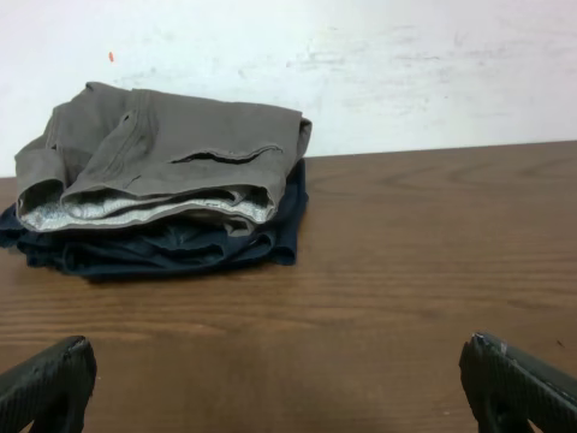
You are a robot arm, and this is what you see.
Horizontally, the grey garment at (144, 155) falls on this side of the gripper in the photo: left
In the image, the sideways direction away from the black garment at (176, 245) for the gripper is right.
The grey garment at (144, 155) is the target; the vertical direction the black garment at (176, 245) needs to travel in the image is up.
